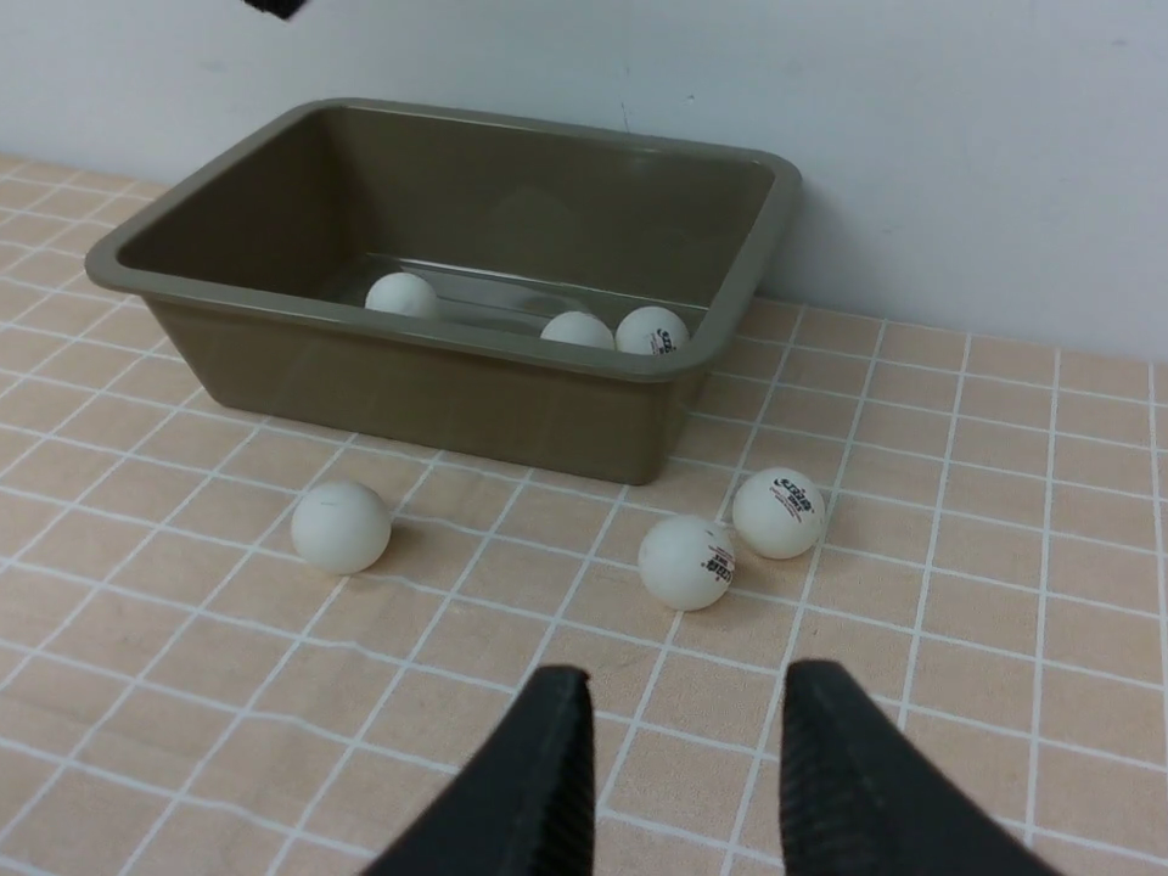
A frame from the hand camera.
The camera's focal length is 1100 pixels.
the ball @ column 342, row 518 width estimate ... 40 millimeters
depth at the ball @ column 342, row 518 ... 463 millimeters
